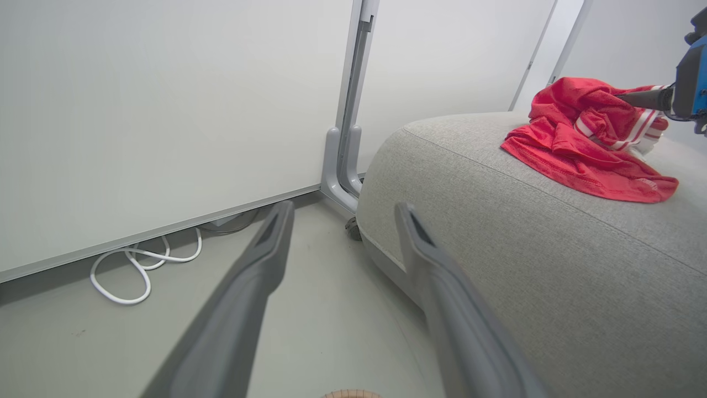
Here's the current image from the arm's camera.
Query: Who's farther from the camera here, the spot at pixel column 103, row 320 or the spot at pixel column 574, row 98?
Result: the spot at pixel column 103, row 320
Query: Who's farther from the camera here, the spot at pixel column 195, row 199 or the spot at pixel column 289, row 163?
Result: the spot at pixel column 289, row 163
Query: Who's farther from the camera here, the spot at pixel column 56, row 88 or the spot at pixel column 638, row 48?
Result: the spot at pixel column 638, row 48
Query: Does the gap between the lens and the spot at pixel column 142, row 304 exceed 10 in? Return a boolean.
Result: true
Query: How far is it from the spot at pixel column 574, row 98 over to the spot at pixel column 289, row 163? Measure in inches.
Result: 21.5 in
